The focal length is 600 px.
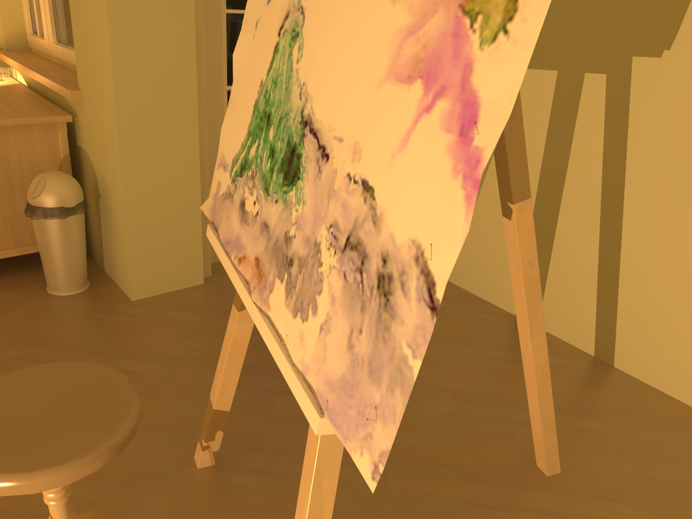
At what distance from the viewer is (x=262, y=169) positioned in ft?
4.05

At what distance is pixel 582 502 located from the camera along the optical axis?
1731 mm

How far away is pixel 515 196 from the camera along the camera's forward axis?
4.35ft

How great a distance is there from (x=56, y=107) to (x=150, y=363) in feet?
4.63

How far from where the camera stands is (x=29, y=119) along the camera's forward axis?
2579 millimetres

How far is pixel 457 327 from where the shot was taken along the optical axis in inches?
103

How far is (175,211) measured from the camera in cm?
261

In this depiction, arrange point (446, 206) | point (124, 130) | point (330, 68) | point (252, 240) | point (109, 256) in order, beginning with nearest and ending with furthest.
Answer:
point (446, 206)
point (330, 68)
point (252, 240)
point (124, 130)
point (109, 256)

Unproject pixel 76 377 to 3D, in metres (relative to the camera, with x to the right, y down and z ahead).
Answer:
(-0.55, 0.24, 1.23)

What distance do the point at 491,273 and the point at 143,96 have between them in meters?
1.70

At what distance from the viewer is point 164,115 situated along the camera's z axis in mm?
2430

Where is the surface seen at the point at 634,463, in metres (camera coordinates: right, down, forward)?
(0.91, 0.65, 1.89)

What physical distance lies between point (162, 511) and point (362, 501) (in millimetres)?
543

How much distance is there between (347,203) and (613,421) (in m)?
1.65

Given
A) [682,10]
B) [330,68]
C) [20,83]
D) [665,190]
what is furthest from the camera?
[20,83]

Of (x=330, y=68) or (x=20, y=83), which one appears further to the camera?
(x=20, y=83)

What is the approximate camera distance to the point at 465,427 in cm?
200

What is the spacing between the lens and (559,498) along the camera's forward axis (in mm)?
1740

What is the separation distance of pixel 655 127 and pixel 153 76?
1868 mm

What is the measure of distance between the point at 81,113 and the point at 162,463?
1671 millimetres

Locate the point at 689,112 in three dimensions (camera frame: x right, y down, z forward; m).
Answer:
(1.15, -0.49, 2.00)

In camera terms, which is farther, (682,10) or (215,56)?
(215,56)

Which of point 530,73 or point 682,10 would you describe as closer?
point 682,10
